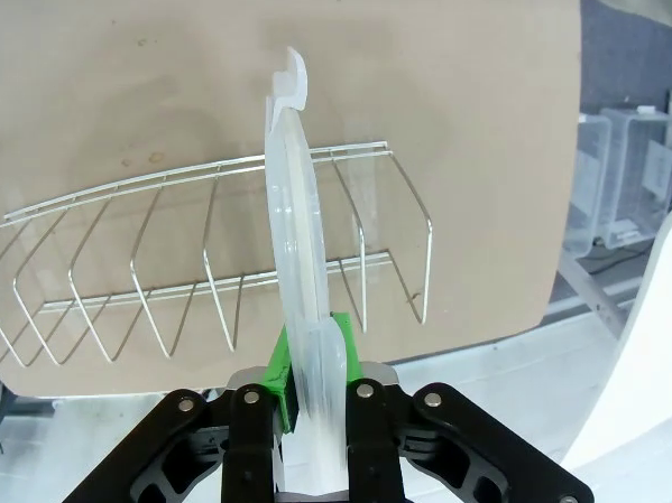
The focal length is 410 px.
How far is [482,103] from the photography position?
257 mm

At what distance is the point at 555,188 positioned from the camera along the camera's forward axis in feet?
0.98

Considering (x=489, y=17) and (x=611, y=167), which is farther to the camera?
(x=611, y=167)

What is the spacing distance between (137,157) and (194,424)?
0.680 ft

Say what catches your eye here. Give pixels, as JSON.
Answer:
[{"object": "lid", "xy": [297, 282]}, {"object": "wire rack", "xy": [215, 259]}]

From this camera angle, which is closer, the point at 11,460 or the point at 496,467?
the point at 496,467

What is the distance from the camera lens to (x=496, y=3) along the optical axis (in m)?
0.22

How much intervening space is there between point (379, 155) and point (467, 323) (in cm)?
18.4

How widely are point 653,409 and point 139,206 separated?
2.983ft

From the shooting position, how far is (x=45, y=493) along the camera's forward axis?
1.06 metres

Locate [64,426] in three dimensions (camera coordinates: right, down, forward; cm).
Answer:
(-114.4, 73.8, 133.8)

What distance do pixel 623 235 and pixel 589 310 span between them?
0.42 metres

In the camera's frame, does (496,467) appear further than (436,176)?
No

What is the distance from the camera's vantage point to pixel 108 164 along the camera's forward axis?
0.795 feet

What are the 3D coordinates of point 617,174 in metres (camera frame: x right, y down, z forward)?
(1.004, -0.278, 1.193)

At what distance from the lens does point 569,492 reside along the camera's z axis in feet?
0.22

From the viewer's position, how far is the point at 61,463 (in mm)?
1188

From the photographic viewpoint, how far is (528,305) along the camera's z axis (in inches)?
14.25
